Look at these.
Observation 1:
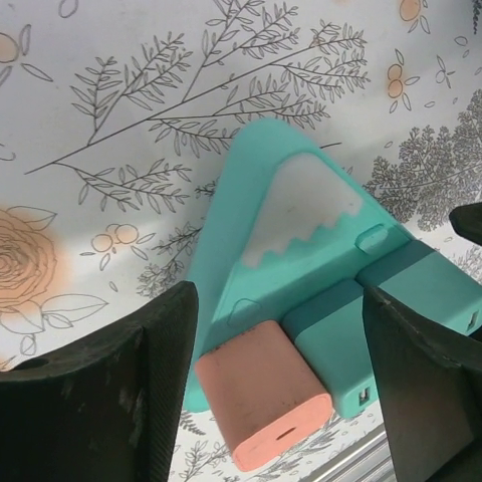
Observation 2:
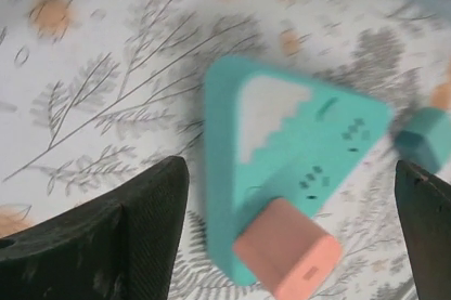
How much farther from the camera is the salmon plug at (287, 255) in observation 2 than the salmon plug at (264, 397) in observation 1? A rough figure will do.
68 mm
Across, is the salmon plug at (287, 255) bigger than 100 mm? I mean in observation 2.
no
